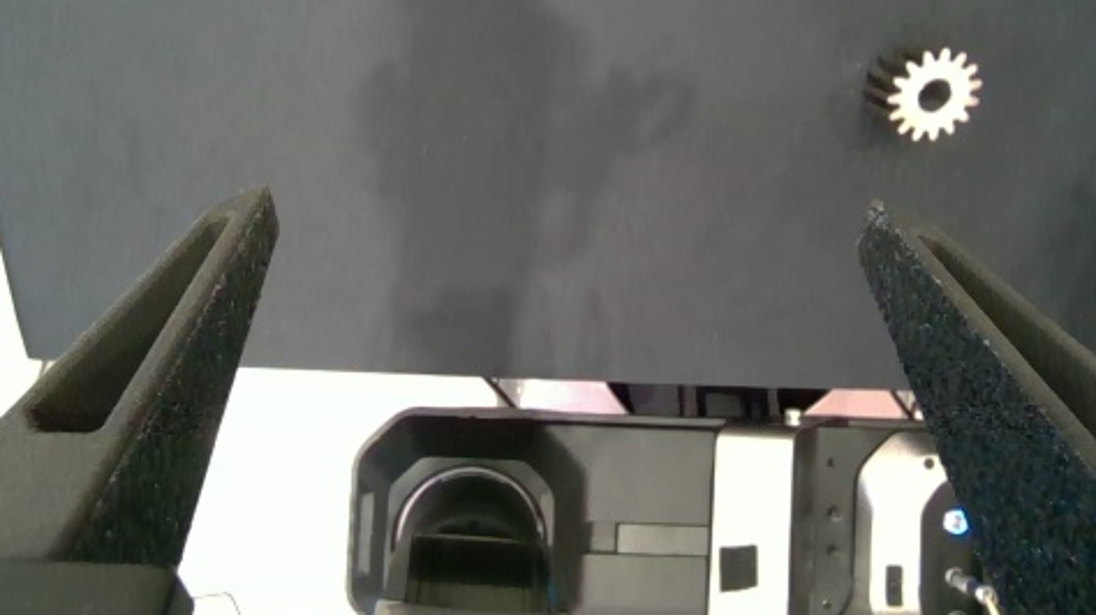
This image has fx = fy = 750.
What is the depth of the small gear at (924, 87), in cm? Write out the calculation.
True size ~ 3.9 cm
Edge pixels: (924, 52), (924, 137)
Size in pixels = 137 - 52 = 85 px
Depth = focal length * true size / size in pixels = 750 * 3.9 / 85 = 34.4 cm
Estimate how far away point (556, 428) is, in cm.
47.7
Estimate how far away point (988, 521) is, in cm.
9.1
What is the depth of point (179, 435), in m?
0.087
